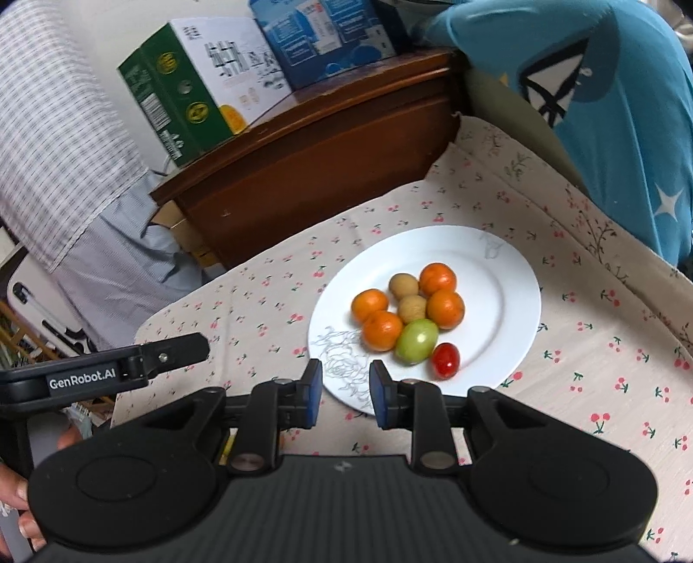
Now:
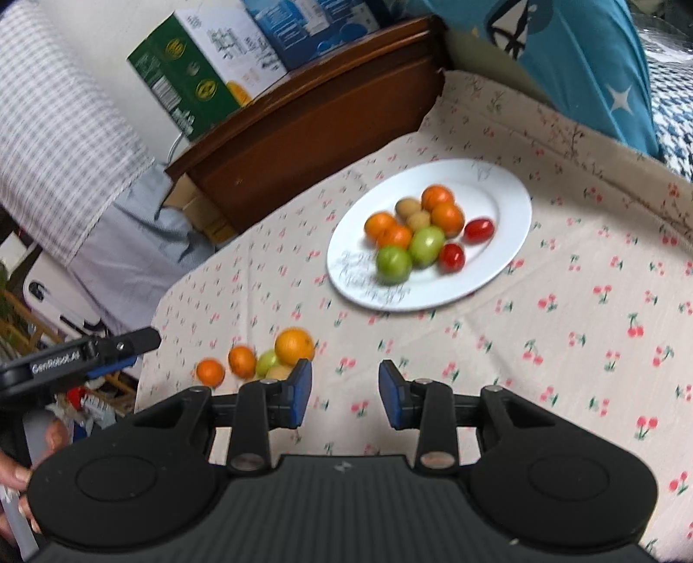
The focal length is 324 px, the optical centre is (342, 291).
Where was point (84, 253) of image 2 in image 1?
[68, 263]
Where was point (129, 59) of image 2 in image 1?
[119, 69]
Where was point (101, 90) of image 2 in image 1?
[100, 91]
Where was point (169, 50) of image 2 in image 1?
[161, 65]
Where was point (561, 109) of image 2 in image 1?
[595, 198]
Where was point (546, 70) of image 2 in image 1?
[586, 149]
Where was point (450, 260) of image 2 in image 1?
[442, 367]
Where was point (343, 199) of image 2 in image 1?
[334, 253]
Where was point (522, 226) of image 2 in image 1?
[528, 326]
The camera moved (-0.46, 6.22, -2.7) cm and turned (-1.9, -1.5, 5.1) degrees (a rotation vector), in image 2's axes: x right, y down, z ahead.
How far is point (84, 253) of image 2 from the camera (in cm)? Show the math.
In image 1: (68, 263)
Lens distortion: too large to triangulate
Estimated depth ≈ 57.0 cm
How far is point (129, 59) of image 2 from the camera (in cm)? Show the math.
In image 1: (119, 69)
Lens distortion: too large to triangulate
Estimated depth ≈ 31.3 cm
